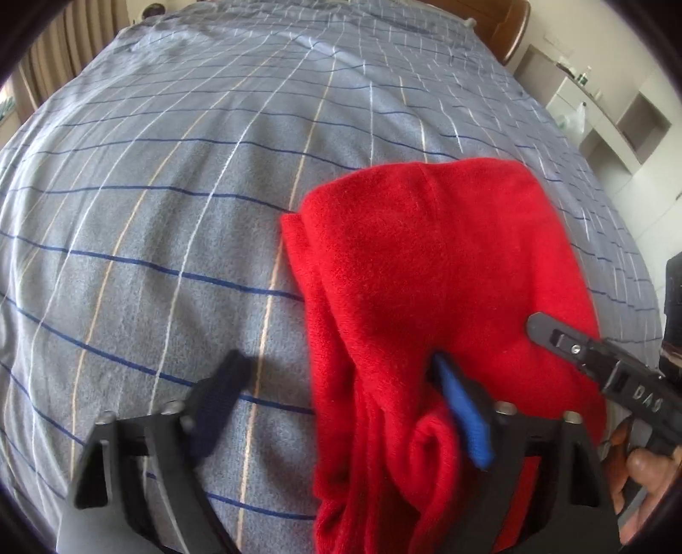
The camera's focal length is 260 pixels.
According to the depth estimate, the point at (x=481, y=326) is 11.1 cm from the camera.
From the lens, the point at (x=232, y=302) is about 11.5 cm away.
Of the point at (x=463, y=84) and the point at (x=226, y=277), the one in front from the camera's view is the point at (x=226, y=277).
